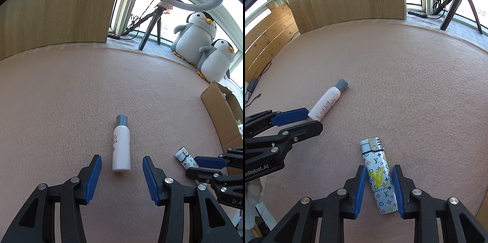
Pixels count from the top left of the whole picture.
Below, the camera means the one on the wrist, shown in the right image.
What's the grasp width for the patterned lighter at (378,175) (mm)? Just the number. 22
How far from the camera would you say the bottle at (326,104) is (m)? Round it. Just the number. 0.15
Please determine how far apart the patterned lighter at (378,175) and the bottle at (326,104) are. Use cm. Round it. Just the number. 12
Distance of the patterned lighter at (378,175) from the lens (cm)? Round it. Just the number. 12
